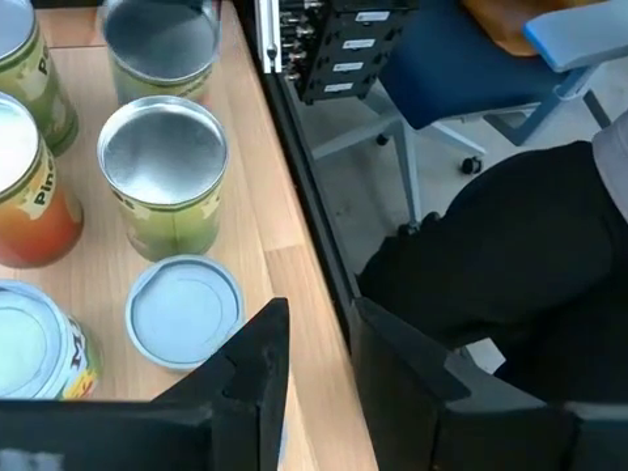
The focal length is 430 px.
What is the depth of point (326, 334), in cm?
35.4
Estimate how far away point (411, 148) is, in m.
1.289
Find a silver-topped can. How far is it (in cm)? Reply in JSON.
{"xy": [162, 148], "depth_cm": 22.3}
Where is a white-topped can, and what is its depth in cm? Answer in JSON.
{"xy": [0, 347], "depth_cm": 19.5}
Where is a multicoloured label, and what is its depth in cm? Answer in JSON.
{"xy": [22, 76], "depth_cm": 24.1}
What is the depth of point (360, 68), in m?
0.618
